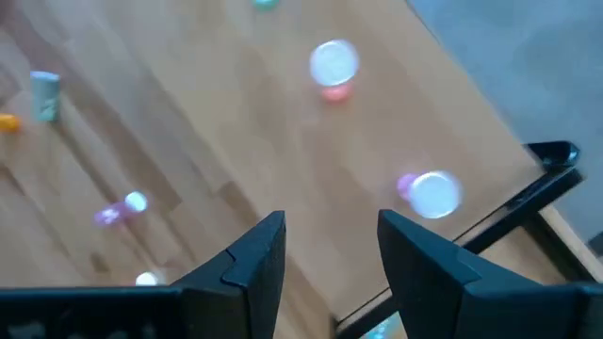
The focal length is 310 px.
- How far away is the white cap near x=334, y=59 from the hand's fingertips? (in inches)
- Roughly 4.4 inches
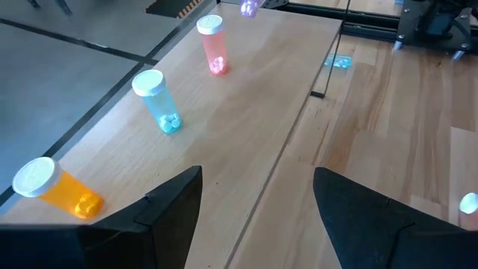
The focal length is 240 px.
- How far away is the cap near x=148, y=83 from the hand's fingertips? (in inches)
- Roughly 5.5 inches
